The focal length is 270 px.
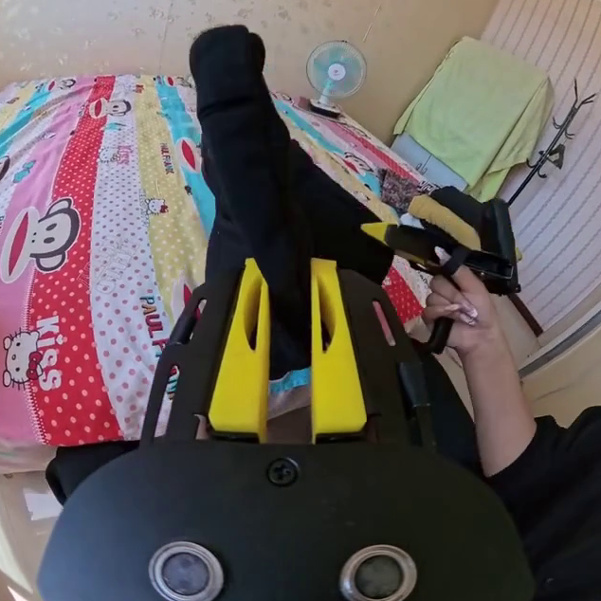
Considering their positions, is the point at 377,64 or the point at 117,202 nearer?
the point at 117,202

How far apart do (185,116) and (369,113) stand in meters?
1.432

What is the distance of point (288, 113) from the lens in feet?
3.535

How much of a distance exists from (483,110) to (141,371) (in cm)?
218.4

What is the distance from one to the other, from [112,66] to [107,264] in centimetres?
130.2

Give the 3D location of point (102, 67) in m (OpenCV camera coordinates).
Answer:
(-0.989, -1.102, 0.745)

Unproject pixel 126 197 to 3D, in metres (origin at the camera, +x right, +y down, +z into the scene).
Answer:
(-0.363, -0.202, 0.453)

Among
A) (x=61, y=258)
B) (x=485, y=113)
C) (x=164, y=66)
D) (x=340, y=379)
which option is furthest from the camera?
(x=485, y=113)

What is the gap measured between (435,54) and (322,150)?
5.106 ft

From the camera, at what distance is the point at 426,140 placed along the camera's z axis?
62.80 inches

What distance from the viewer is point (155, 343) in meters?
0.327

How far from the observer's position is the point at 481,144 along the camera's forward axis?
53.04 inches

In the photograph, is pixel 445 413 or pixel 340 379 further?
pixel 445 413

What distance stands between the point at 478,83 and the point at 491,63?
0.640ft

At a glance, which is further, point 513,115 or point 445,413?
point 513,115

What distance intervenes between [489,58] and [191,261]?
2233 mm

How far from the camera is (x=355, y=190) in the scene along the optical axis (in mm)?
795

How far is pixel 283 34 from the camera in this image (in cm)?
96.1

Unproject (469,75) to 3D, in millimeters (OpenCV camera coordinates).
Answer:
(1216, -1514, 1197)

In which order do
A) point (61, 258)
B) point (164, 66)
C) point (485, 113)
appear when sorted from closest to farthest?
point (61, 258), point (164, 66), point (485, 113)

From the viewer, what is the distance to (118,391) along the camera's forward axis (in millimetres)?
281

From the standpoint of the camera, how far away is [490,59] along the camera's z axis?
1.036 meters

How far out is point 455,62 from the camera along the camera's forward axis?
122.2cm
